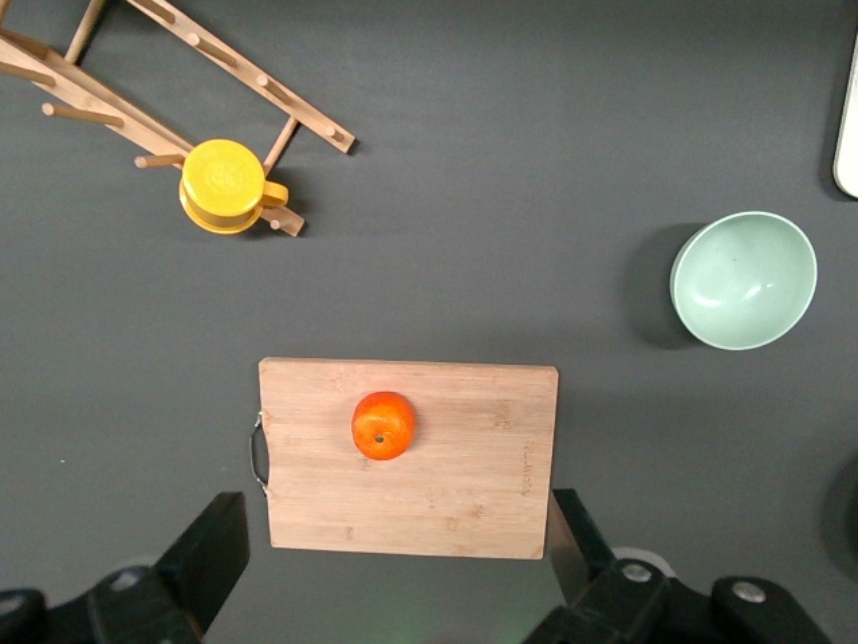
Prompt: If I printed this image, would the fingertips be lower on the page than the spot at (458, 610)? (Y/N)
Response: N.

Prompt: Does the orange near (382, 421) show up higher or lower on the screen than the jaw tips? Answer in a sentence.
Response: In the photo, the orange near (382, 421) appears higher than the jaw tips.

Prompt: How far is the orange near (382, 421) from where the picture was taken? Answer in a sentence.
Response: It's about 53.0 centimeters away.

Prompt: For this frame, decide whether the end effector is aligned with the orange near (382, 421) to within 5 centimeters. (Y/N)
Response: N

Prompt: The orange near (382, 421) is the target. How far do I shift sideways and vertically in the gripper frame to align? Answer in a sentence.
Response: It's 4.2 centimeters to the left and 6.6 centimeters down in the gripper's frame.

